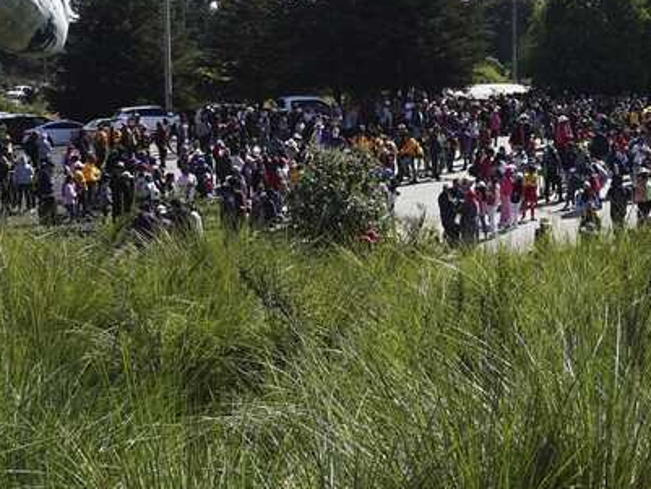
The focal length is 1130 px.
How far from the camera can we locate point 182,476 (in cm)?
248

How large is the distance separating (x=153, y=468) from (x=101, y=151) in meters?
22.4

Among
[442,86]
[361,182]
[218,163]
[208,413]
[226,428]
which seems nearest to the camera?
[226,428]

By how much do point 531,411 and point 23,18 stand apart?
64.9 inches

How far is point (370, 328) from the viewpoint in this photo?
4609 millimetres

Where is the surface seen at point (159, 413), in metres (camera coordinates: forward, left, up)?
(3.95, 0.57, -0.58)

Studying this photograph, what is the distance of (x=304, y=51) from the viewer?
39.9m

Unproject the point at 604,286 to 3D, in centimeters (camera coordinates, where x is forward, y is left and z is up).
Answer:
(487, -120, -18)

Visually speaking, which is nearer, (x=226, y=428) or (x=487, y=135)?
(x=226, y=428)

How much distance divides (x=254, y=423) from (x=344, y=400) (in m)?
0.33

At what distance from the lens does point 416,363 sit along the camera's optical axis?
394 centimetres

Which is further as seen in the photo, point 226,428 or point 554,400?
point 226,428

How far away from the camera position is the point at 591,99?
43.7 m

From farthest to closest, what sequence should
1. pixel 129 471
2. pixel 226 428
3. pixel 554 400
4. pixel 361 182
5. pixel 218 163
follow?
pixel 218 163
pixel 361 182
pixel 226 428
pixel 554 400
pixel 129 471

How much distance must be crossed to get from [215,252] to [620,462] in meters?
3.76

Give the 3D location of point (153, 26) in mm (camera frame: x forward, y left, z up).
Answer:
(42477, 6513, 8252)

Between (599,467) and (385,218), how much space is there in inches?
364

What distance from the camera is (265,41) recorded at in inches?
1623

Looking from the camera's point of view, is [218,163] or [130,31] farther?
[130,31]

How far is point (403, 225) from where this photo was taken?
491 inches

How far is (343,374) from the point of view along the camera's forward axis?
3854mm

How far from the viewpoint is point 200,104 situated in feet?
144

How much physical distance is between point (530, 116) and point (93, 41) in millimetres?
16973
